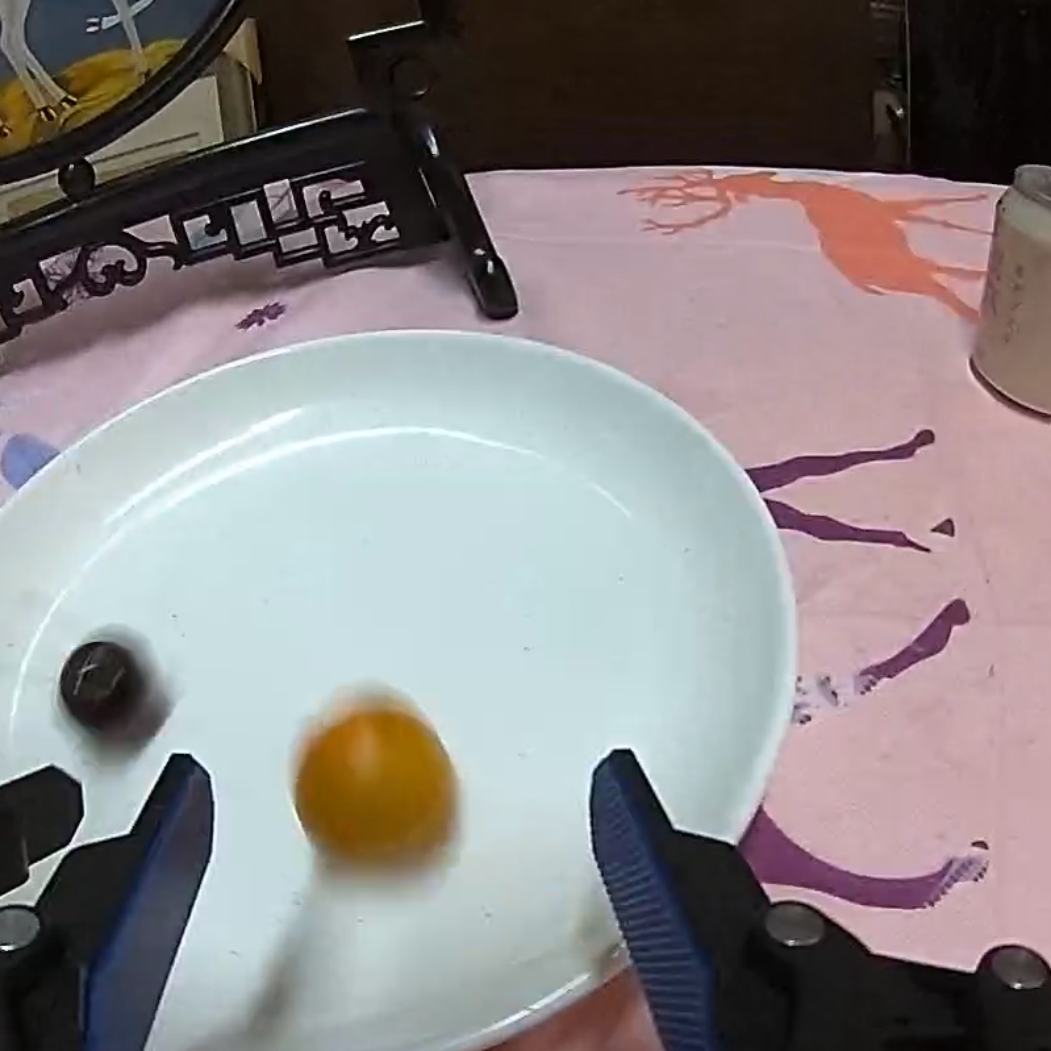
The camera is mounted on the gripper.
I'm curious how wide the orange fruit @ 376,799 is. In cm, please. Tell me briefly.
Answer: The estimated width of the orange fruit @ 376,799 is 3.6 centimeters.
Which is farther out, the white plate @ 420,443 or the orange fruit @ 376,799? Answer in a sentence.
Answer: Of the two, the white plate @ 420,443 and the orange fruit @ 376,799, the farther is the white plate.
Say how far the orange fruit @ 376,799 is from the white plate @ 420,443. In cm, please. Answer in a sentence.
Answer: Measured in 3D, the distance from the orange fruit @ 376,799 to the white plate @ 420,443 is 15.2 centimeters.
